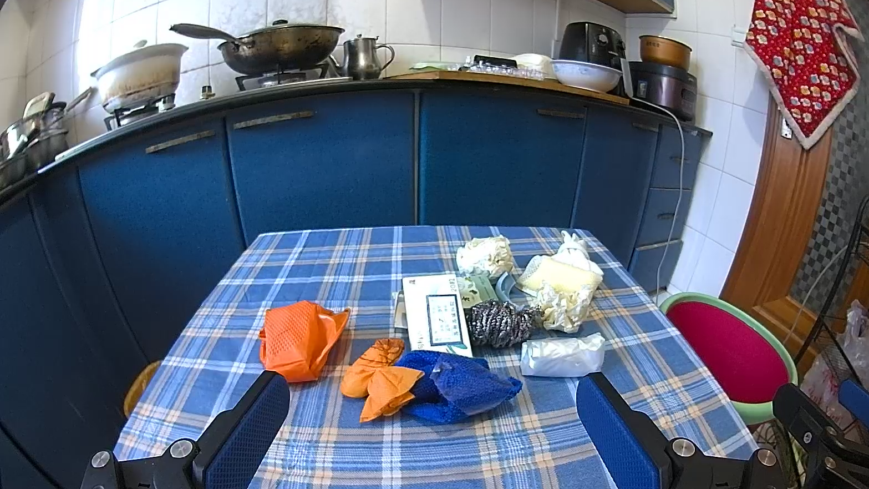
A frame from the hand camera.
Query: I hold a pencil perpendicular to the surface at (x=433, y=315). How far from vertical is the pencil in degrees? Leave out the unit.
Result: 27
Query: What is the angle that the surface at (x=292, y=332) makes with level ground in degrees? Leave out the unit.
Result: 14
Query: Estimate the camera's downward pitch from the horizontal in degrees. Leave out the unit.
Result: 26
